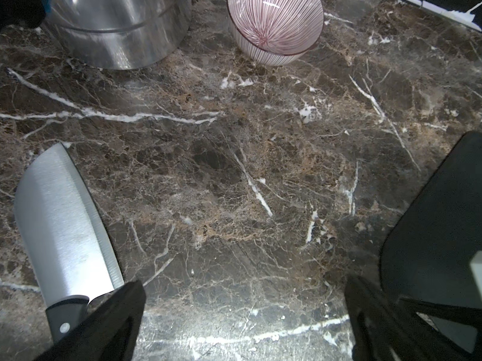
How long do you think the cleaver is?
A) 15 cm
B) 8 cm
C) 29 cm
=> A
From this vantage point, how far off is the cleaver?
A) 20 cm
B) 12 cm
C) 34 cm
=> A
